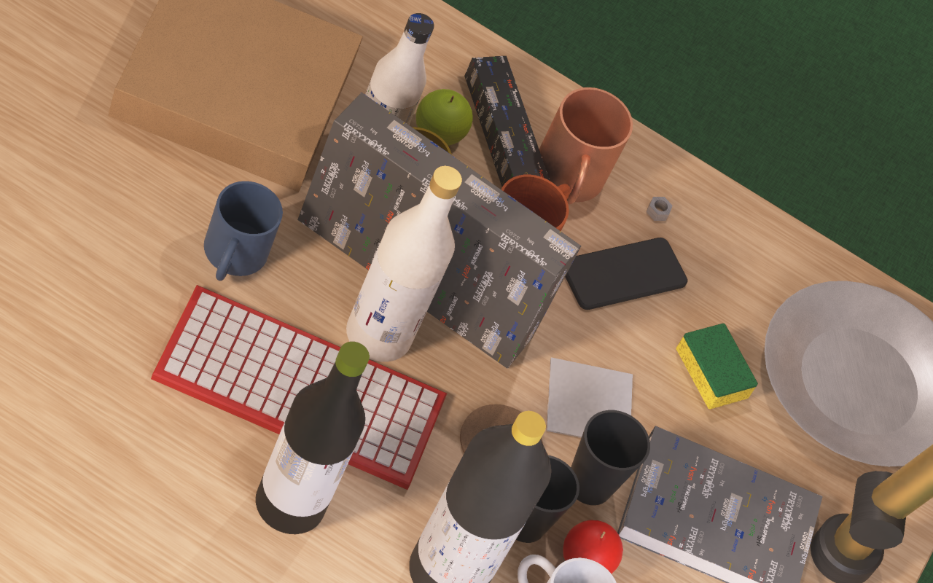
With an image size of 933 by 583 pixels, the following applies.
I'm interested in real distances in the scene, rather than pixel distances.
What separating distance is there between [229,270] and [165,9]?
33.8 cm

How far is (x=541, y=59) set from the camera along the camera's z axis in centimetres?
399.0

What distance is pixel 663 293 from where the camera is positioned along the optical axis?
3011mm

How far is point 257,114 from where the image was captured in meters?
2.931

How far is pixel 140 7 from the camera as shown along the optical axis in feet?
9.972

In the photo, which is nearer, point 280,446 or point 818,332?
point 280,446

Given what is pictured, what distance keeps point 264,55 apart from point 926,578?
1301 mm

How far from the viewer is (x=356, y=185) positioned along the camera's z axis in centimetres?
282.8

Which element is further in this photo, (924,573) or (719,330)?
(924,573)

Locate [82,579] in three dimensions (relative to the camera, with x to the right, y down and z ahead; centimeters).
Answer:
(-39.1, 29.3, 261.2)

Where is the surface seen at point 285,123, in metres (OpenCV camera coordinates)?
(-0.207, -0.192, 2.934)

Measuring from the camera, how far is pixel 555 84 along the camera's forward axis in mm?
3145

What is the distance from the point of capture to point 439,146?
9.168ft

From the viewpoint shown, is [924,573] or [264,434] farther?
[924,573]

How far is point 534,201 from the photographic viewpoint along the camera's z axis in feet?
9.709

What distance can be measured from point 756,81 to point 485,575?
1.620 metres

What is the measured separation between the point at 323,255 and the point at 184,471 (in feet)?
1.099
